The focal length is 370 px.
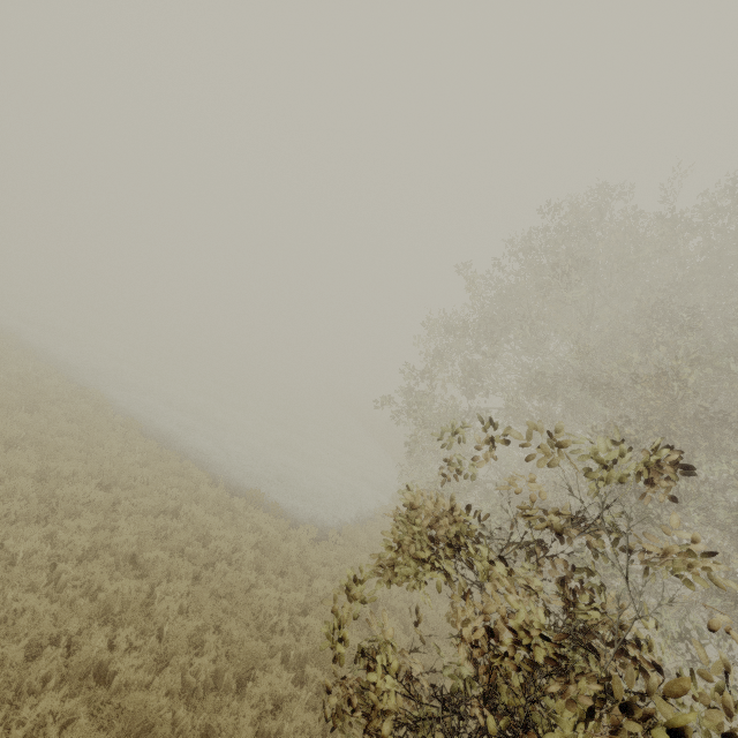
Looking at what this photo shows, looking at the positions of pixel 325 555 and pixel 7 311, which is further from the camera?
pixel 7 311

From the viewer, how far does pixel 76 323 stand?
2708 cm

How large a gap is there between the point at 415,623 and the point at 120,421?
13.6 m

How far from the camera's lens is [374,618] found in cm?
254

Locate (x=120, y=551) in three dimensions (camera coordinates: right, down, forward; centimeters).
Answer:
(-506, 372, 752)

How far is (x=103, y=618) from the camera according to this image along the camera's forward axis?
576cm

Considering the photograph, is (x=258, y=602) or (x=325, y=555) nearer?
(x=258, y=602)

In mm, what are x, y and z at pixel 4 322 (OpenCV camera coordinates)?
(-19024, -2434, 19234)

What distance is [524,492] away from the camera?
1470 cm

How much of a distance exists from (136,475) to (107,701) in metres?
6.48

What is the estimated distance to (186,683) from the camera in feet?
19.1

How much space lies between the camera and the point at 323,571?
1003 centimetres

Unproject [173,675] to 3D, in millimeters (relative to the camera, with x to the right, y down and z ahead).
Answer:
(-3000, 4699, 5664)

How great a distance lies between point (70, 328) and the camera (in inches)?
981

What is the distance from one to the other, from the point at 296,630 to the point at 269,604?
2.59 ft

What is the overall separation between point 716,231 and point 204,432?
21182mm

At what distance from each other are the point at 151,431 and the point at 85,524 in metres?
7.64

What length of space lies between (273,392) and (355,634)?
3258 cm

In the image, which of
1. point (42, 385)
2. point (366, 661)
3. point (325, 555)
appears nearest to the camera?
point (366, 661)

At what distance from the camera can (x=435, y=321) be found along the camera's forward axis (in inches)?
628

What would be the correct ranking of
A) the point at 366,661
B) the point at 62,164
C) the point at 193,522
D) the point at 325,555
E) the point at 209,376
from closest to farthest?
the point at 366,661 < the point at 193,522 < the point at 325,555 < the point at 209,376 < the point at 62,164

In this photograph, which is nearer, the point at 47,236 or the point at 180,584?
the point at 180,584
